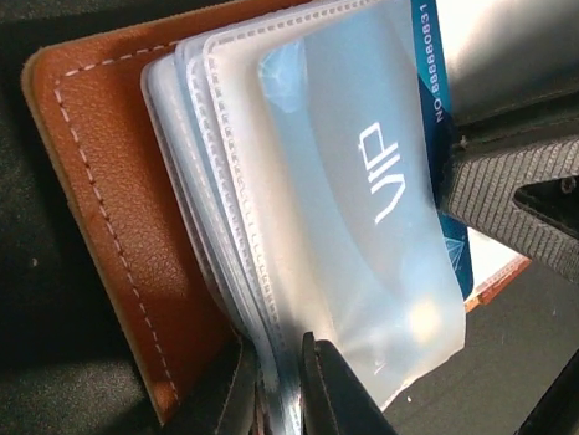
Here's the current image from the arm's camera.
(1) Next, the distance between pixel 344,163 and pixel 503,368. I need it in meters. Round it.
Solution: 0.14 m
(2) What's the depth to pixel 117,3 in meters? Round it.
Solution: 0.07 m
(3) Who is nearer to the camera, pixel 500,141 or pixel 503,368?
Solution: pixel 500,141
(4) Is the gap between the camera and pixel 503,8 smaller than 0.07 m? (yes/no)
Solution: no
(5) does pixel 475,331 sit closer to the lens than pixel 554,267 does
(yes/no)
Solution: no
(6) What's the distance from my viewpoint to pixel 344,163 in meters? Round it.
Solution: 0.09 m
